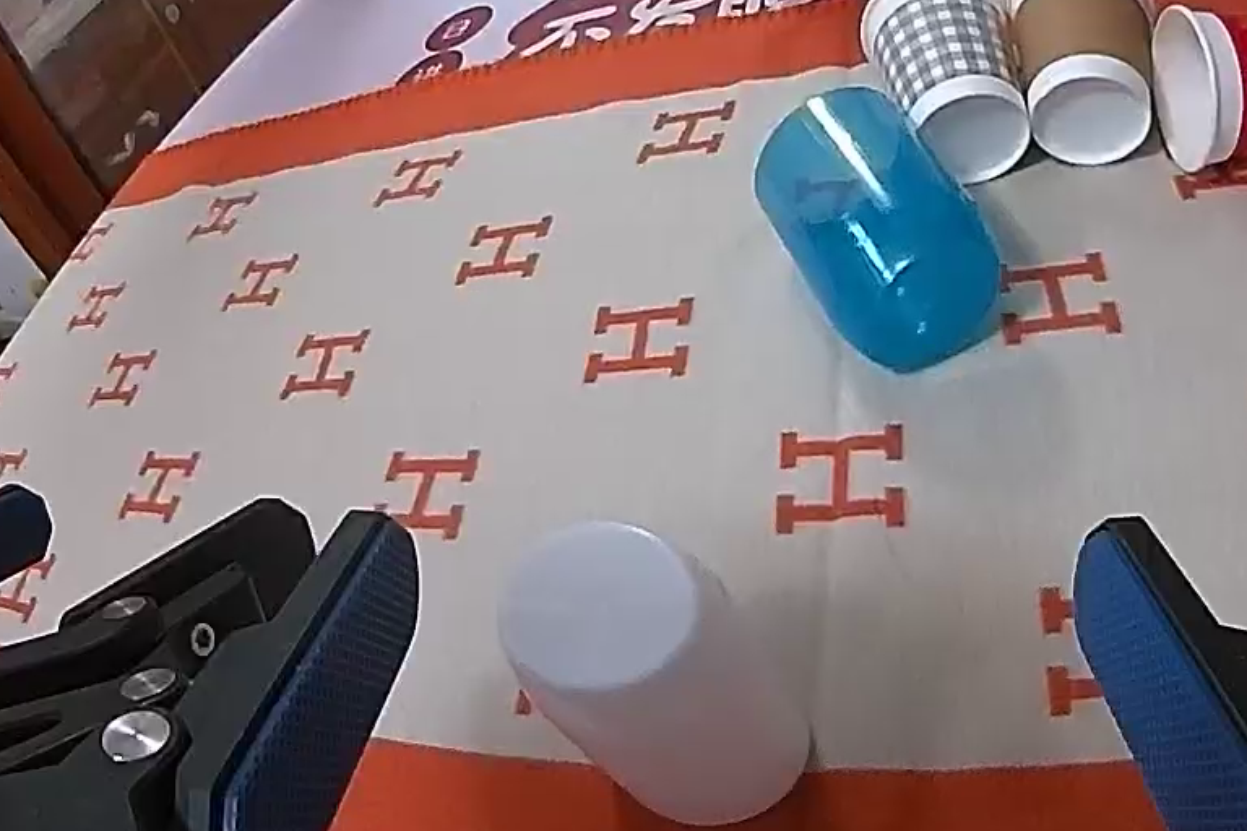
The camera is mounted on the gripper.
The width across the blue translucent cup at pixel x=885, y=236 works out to 0.069 m.
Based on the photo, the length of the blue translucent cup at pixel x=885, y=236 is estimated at 0.118 m.
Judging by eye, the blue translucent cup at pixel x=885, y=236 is 0.355 m from the camera.
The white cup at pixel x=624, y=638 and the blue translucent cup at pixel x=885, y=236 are 0.184 m apart.
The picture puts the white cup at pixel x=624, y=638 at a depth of 0.221 m.
